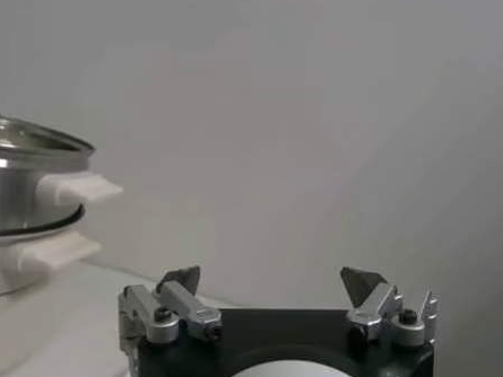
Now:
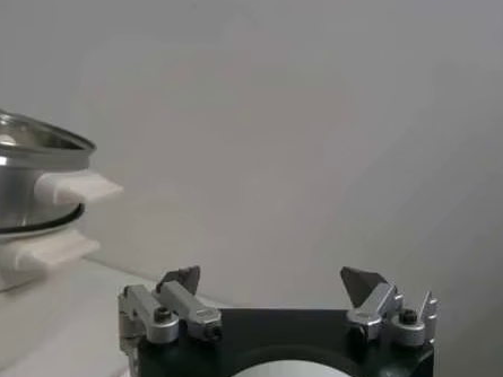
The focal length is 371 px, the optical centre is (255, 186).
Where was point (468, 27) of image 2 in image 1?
[462, 23]
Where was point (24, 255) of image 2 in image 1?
[27, 257]
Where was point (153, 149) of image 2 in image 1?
[151, 151]
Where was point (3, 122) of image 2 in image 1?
[2, 127]
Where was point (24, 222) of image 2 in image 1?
[25, 224]
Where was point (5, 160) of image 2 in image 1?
[5, 163]
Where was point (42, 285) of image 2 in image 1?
[45, 286]
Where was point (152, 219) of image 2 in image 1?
[151, 221]
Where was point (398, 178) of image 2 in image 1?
[396, 175]
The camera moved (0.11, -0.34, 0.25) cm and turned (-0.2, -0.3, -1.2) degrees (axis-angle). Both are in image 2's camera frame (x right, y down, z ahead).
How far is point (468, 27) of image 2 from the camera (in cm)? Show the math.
Same point in image 1: (462, 23)
Lens distortion: small
With the camera's turn undone = (462, 23) rotated by (0.2, 0.3, 1.2) degrees = (468, 25)
Parallax in y = 25 - 27 = -2 px, too small to triangulate
Estimated depth ≈ 55.0 cm
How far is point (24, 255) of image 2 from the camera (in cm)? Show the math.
Same point in image 1: (27, 257)
Lens distortion: small
With the camera's turn undone = (27, 257) rotated by (0.2, 0.3, 1.2) degrees = (28, 251)
Parallax in x = 28 - 24 = 4 px, too small to triangulate
Estimated depth ≈ 29.5 cm
